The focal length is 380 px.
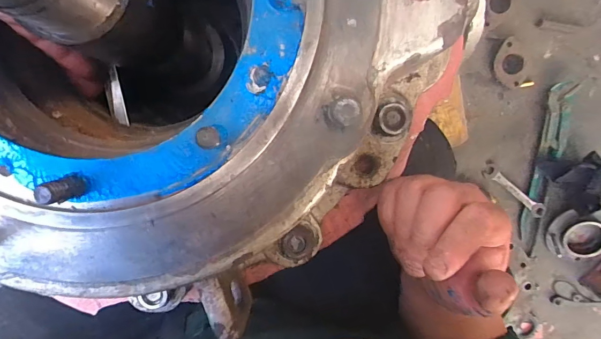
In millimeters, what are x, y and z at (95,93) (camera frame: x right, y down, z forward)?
(-167, -62, 307)

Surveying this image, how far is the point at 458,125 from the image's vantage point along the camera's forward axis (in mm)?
702

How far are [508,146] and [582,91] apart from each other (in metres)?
0.22

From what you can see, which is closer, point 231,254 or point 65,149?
point 231,254

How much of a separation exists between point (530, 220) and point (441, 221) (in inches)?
33.08

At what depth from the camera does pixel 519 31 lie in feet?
2.92

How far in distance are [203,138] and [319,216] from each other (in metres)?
0.14

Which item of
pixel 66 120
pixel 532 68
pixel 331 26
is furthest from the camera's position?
pixel 532 68

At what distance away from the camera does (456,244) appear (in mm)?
227

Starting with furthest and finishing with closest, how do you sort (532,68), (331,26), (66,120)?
1. (532,68)
2. (66,120)
3. (331,26)

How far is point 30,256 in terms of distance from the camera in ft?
0.73

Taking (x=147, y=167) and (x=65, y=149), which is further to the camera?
(x=65, y=149)

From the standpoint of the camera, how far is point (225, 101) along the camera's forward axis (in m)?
0.22

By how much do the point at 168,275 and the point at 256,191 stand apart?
0.07m

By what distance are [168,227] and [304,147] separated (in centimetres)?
9.3

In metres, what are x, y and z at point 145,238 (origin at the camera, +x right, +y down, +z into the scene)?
(-0.093, 0.041, 0.226)

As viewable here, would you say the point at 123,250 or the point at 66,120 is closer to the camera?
the point at 123,250

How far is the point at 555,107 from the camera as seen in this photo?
866 mm

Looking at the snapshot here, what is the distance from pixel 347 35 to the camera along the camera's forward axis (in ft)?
0.71

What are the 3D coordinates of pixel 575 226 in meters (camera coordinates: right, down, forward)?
(0.648, 0.134, 0.886)

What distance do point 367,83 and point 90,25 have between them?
15.4 cm

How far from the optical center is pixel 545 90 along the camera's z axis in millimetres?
873

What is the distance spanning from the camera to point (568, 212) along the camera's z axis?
0.87 m
